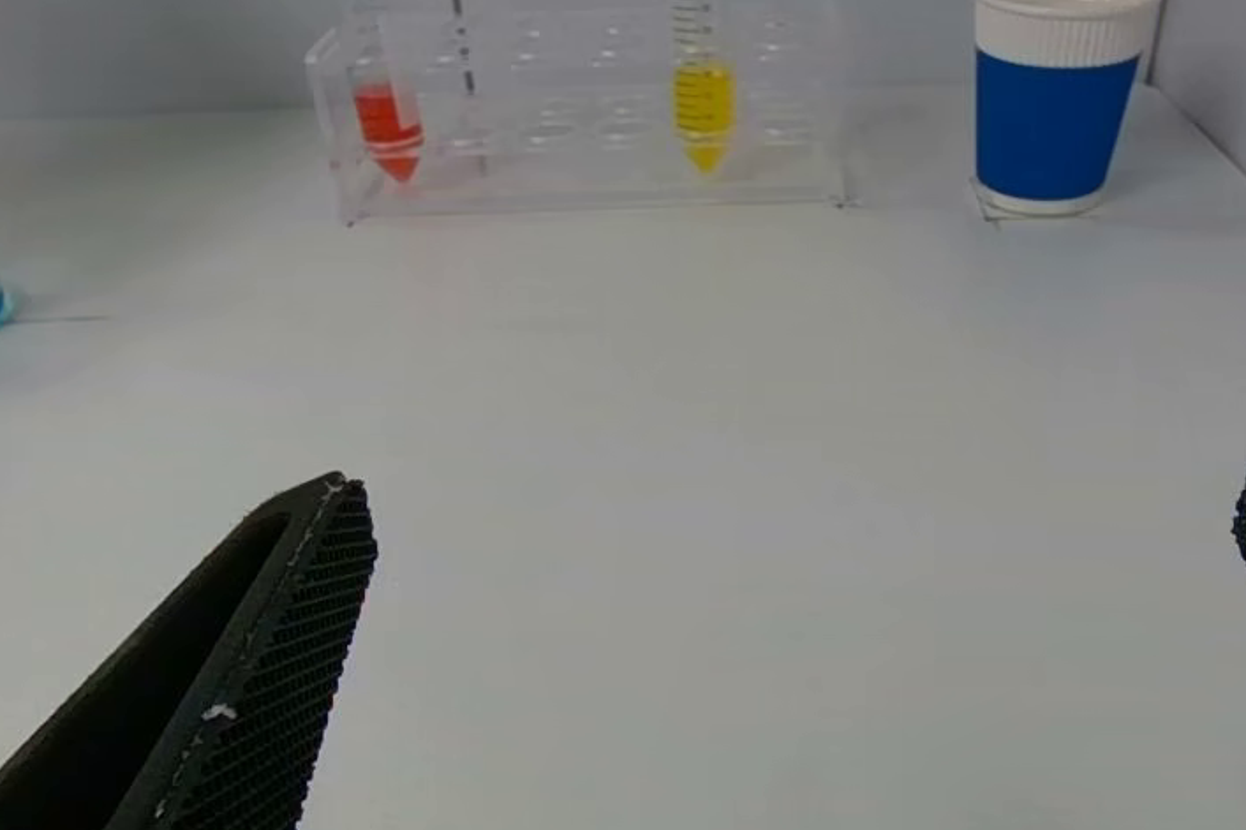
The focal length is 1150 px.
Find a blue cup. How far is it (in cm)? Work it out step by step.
Location: (1065, 14)
Edge pixels: (977, 90), (1128, 90)
Apparent span = 1128 − 977 = 151 px
True span ≈ 6.2 cm
Depth = focal length × true span ÷ apparent span = 1150 × 6.2 ÷ 151 = 47.2 cm
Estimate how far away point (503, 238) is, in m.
0.512
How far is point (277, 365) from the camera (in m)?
0.427
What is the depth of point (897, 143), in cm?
59.5
